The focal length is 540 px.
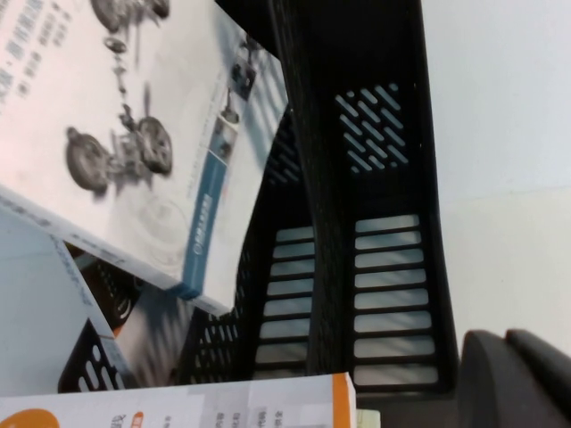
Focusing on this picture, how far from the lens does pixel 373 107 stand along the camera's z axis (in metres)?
0.45

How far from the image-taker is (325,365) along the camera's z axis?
0.35 meters

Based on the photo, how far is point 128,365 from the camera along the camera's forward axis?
32.7 cm

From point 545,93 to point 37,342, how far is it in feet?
1.61

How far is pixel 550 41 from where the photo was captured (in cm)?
40.9

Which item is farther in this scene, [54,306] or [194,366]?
[54,306]

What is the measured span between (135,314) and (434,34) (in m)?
0.30

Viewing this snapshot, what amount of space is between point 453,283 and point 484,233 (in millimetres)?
62

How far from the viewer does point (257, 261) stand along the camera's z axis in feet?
1.61

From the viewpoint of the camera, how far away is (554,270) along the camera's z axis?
425 millimetres

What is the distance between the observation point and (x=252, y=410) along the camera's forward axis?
26.9 cm

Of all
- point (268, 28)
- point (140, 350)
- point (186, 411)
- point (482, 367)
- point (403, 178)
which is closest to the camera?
point (482, 367)

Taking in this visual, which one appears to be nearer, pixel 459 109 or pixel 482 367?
pixel 482 367

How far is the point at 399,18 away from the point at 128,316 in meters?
0.28

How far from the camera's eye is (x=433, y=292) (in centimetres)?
43.3

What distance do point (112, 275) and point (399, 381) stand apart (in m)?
0.21

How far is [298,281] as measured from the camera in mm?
484

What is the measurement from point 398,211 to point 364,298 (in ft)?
0.34

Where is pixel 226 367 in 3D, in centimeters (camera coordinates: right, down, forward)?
(-4.3, 10.5, 40.0)

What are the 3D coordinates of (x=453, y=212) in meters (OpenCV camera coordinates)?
(0.156, -0.012, 0.498)

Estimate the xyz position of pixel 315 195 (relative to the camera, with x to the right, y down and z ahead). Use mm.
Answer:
(22, -21, 379)

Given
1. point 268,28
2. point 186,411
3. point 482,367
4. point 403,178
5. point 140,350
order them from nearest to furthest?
point 482,367 → point 186,411 → point 140,350 → point 268,28 → point 403,178

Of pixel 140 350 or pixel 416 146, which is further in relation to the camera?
pixel 416 146
